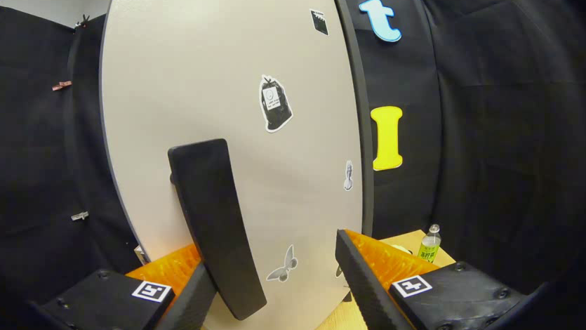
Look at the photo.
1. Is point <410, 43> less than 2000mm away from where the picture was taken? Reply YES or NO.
YES
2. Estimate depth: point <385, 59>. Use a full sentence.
The distance between the lens and point <385, 59> is 841mm.
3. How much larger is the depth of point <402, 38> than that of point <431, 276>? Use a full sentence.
The distance from the camera to point <402, 38> exceeds that to point <431, 276> by 746mm.
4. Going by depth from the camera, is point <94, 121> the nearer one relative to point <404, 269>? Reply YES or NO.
NO
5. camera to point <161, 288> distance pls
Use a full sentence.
The depth of point <161, 288> is 72mm.
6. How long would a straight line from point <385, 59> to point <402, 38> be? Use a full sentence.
The distance from point <385, 59> to point <402, 38> is 178mm.
